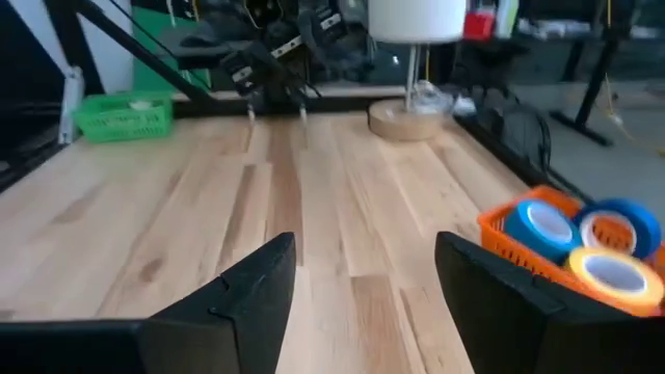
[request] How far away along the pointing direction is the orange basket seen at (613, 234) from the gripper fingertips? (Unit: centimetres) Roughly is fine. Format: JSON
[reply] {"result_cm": 17}
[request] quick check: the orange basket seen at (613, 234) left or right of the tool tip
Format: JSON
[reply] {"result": "right"}
